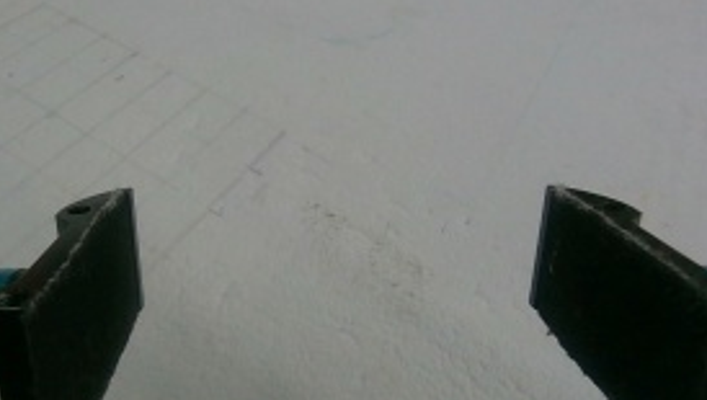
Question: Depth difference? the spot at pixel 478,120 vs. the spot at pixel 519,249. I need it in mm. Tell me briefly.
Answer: Looks like 40 mm.

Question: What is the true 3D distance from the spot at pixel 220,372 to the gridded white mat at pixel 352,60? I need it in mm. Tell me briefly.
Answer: Roughly 154 mm in a straight line.

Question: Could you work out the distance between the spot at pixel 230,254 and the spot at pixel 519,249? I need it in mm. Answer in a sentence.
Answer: It's about 100 mm.

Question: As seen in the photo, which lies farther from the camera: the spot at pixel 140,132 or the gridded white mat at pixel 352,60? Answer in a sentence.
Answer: The gridded white mat at pixel 352,60 is more distant.

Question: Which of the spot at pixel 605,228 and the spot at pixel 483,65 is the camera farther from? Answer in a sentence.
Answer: It would be the spot at pixel 483,65.

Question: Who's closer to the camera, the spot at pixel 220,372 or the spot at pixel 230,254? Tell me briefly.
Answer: Should be the spot at pixel 220,372.

